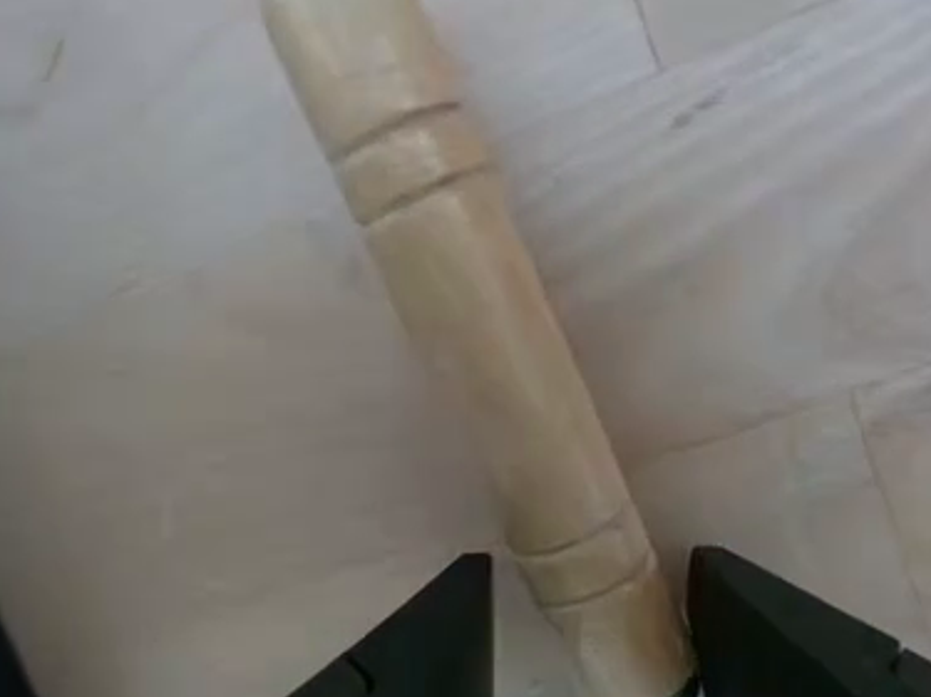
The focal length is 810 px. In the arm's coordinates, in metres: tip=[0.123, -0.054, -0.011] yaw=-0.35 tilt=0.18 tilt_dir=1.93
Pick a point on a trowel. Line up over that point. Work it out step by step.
Trowel: at (485, 408)
Spot straight below the gripper: (584, 577)
Gap right in the image ≈ -0.013 m
Gap up in the image ≈ 0.024 m
Image right, in the arm's axes = (cos(yaw), sin(yaw)) = (cos(-0.35), sin(-0.35)) = (0.939, -0.343)
Image up, in the arm's axes = (-sin(yaw), cos(yaw)) = (0.343, 0.939)
Move = gap right × image right + gap up × image up = -0.013 × (0.939, -0.343) + 0.024 × (0.343, 0.939) = (-0.004, 0.027) m
New position = tip + move = (0.123, -0.054) + (-0.004, 0.027) = (0.119, -0.027) m
Length of the move = √((-0.004)² + 0.027²) = 0.027 m
Lined up already (within 0.02 m)? 0.027 ≥ 0.02, so no
